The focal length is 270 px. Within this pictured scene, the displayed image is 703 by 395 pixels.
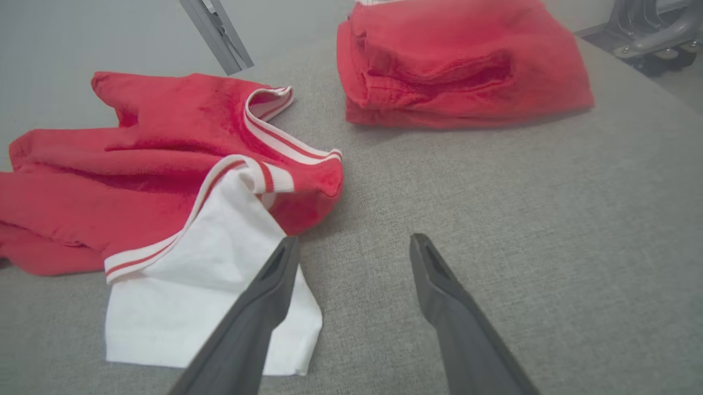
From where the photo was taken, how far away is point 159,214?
183 millimetres

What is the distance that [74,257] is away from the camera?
197mm

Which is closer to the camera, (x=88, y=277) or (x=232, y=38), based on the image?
(x=88, y=277)

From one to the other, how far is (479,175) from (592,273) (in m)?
0.067

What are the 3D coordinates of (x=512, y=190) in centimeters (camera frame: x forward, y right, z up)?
(14.2, 8.4, 0.4)

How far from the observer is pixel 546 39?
0.164 m

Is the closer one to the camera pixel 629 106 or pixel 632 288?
pixel 632 288

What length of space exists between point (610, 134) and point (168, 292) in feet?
0.865

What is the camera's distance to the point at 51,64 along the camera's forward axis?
566 mm

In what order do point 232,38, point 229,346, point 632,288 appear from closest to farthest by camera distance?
point 229,346, point 632,288, point 232,38

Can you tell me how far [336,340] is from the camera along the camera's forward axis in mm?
126

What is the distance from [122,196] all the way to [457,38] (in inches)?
10.73

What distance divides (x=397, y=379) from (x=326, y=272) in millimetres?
58

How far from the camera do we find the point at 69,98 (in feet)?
2.050

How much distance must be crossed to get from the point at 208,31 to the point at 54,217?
1.803ft

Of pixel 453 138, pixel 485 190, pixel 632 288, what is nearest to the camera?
pixel 632 288

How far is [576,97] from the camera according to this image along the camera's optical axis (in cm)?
16.2

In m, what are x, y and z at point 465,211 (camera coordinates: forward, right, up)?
(0.142, 0.059, -0.007)

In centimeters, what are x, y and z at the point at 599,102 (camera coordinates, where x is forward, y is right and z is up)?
(16.1, 15.1, 5.8)

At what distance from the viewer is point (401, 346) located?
117 mm

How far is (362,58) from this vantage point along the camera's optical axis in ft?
0.610

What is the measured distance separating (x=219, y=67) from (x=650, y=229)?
773 mm

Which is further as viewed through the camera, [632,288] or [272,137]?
[272,137]
